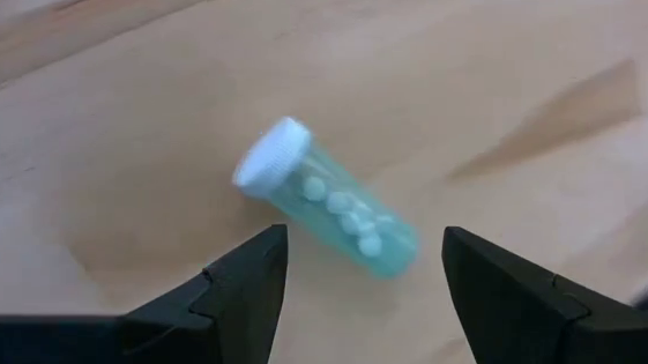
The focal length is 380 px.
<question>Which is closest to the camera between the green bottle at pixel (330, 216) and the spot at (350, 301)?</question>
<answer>green bottle at pixel (330, 216)</answer>
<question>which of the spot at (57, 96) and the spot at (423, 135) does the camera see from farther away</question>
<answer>spot at (423, 135)</answer>
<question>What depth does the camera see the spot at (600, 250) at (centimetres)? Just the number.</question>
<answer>19.8</answer>
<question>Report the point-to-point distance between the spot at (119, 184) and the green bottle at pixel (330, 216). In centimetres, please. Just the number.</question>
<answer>7.1</answer>
